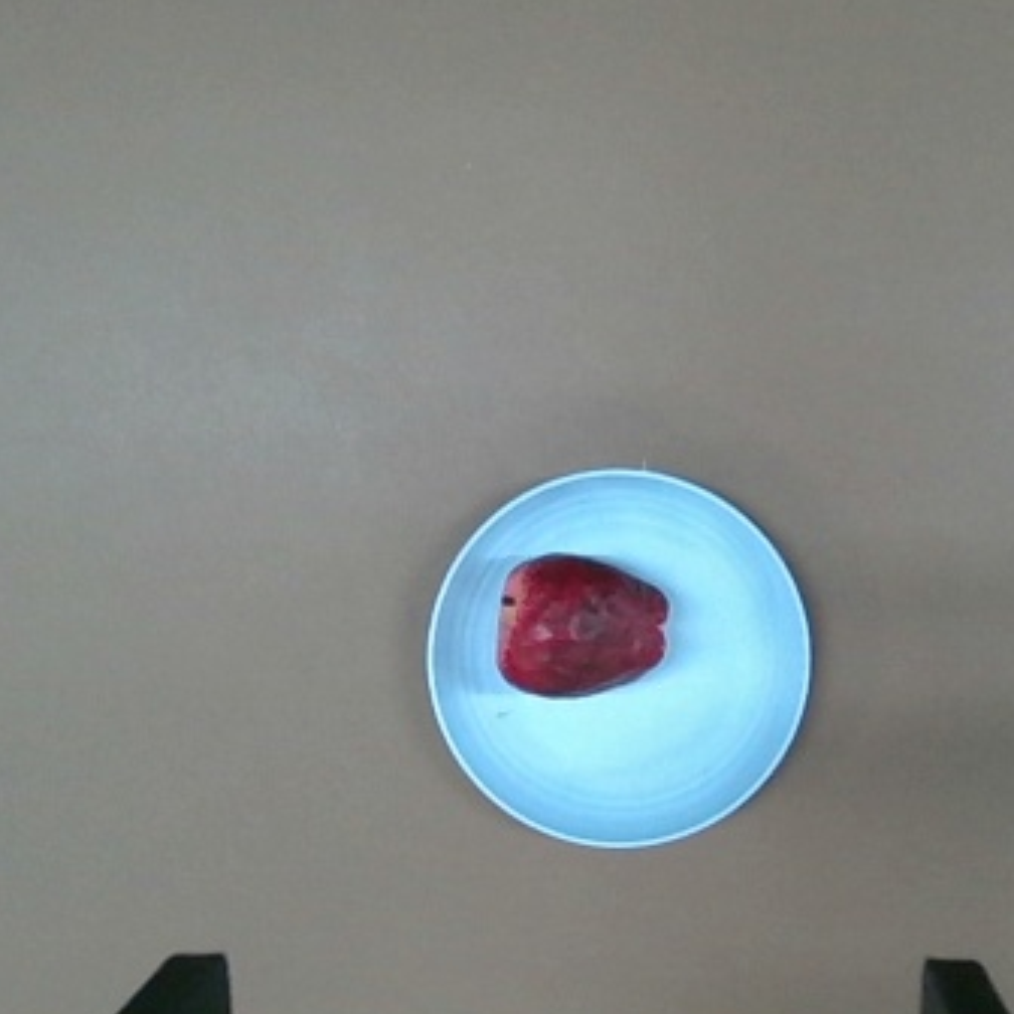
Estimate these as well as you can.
To grasp the apple, the gripper must open about 82 mm.
The blue plate at pixel (686,758) and the apple at pixel (583,623) are 109 mm apart.
The range from the camera to the apple is 566 mm.
